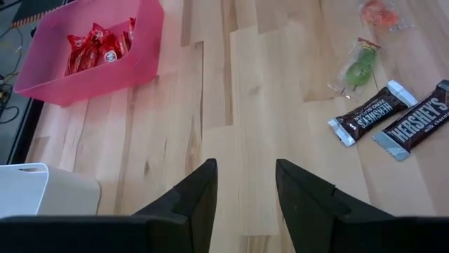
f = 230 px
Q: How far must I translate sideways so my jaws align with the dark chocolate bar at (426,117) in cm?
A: right by 17.7
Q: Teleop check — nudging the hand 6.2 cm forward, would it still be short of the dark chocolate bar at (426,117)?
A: yes
